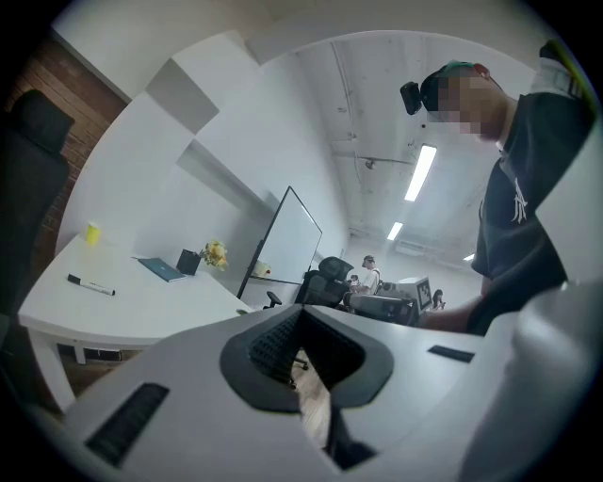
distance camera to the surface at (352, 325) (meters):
0.071
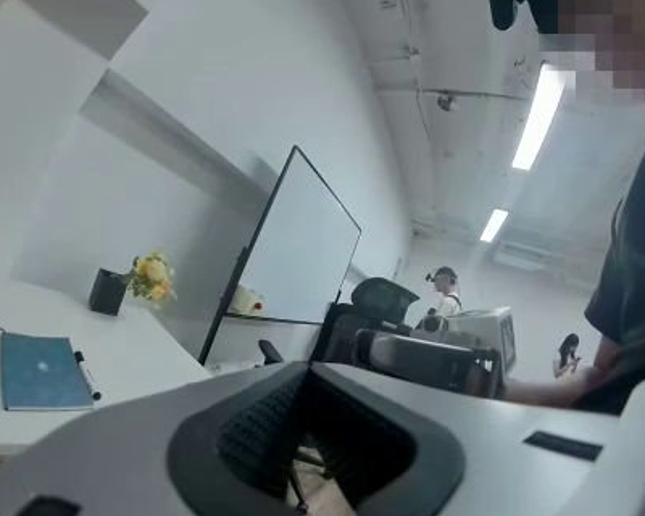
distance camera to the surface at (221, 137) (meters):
0.948
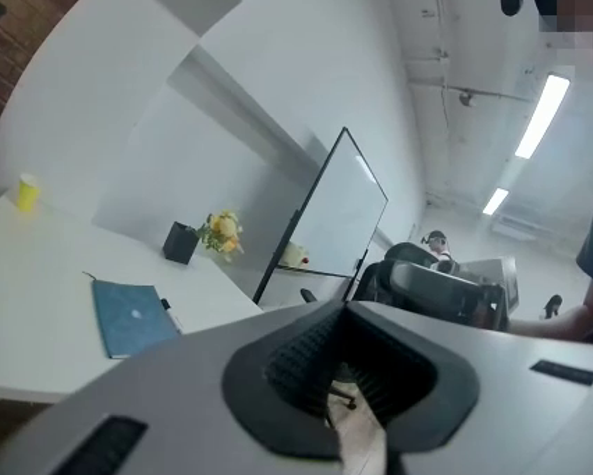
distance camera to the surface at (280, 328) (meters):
0.085
